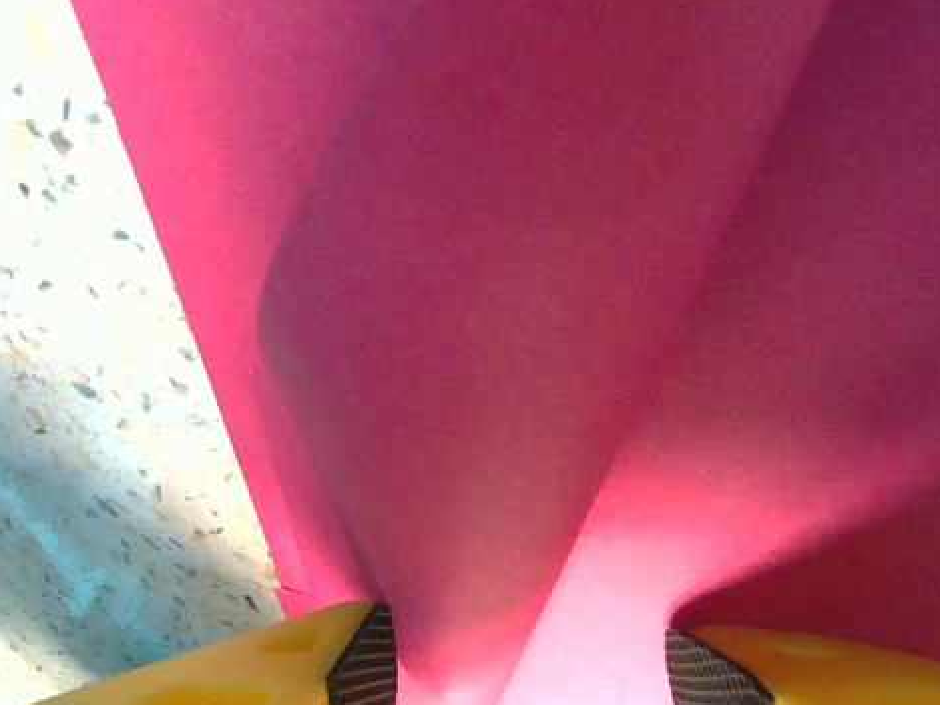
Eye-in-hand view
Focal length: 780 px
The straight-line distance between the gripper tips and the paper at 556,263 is 1.9in.
